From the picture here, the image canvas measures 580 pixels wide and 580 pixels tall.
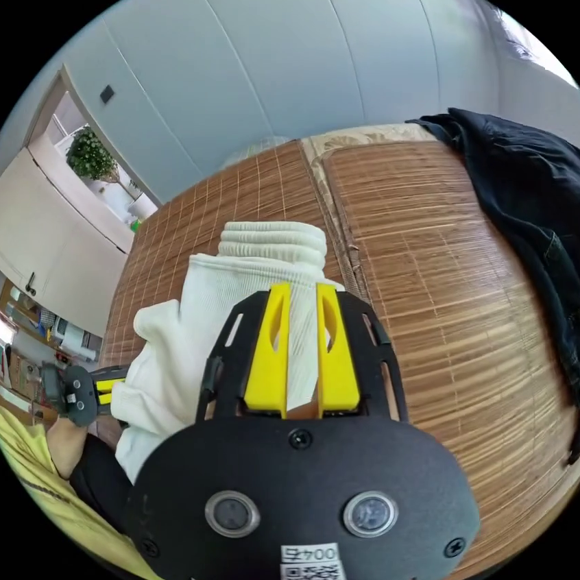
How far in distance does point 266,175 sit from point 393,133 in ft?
1.386

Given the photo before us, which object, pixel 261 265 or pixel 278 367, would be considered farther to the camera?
pixel 261 265

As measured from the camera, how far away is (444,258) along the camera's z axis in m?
0.229

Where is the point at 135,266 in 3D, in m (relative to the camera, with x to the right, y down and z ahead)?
(-0.573, -0.089, 0.576)

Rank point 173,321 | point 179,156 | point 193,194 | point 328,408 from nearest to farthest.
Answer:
point 328,408
point 173,321
point 193,194
point 179,156

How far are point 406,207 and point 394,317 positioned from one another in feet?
0.724

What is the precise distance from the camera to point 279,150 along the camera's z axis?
0.533 meters

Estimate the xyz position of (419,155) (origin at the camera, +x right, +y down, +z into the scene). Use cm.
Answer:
(33.2, -36.0, 35.8)

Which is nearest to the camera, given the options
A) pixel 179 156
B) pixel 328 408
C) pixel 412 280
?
pixel 328 408

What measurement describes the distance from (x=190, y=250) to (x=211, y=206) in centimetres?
16.7

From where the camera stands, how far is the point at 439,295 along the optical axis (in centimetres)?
20.9

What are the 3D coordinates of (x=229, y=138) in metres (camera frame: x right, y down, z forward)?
(-0.406, -0.960, 0.975)

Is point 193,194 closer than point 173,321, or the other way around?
point 173,321

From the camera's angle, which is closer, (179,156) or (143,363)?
(143,363)

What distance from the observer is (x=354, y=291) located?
25.3 centimetres

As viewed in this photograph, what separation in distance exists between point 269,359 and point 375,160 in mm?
525

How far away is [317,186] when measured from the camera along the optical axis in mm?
406

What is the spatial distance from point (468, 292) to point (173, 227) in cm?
78.3

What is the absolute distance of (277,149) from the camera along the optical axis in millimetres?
538

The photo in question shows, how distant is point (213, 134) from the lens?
930 mm

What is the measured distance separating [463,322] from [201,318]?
0.377m

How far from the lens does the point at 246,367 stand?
0.072 meters

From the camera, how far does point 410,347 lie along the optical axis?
19.5 cm
